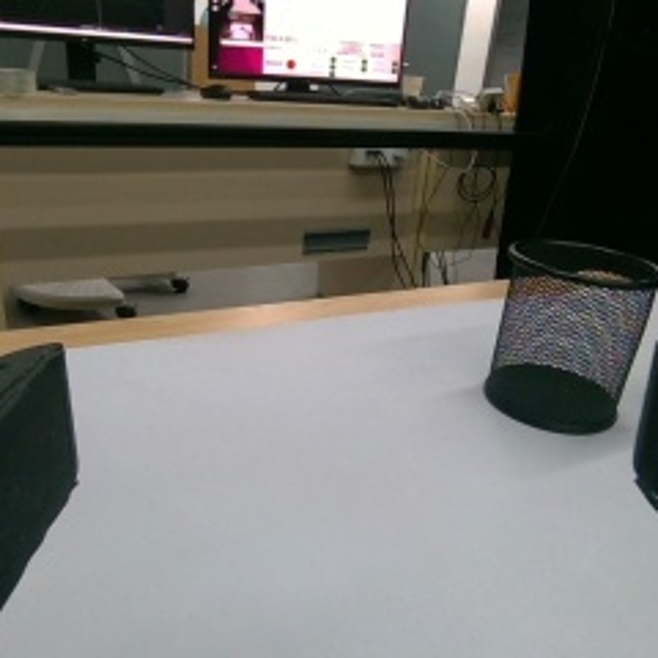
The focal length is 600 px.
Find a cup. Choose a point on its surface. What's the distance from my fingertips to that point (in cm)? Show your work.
Where the fingertips would meet: pixel (339, 368), depth ≈ 11.4 cm
Cup: pixel (579, 297), depth ≈ 32.6 cm
Forward = object depth - fingertip depth = 32.6 - 11.4 = 21.2 cm
Right of the fingertips ≈ 15.0 cm
Down from the fingertips ≈ -2.5 cm
Straight-line distance = √(forward² + right² + down²) = √(21.2² + 15.0² + (-2.5)²) = 26.1 cm
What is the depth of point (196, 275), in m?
2.483
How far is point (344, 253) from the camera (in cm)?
173.3
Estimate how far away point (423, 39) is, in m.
4.900
